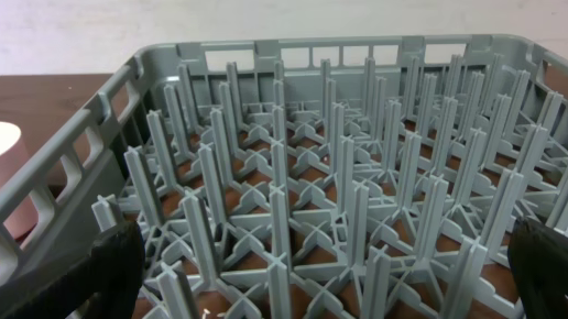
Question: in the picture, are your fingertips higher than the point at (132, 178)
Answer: no

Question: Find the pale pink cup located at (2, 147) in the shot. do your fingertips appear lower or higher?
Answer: lower

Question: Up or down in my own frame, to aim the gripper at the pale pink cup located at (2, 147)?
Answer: down

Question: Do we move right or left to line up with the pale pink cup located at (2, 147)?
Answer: left

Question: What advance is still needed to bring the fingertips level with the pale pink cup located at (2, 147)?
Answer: around 6.5 inches

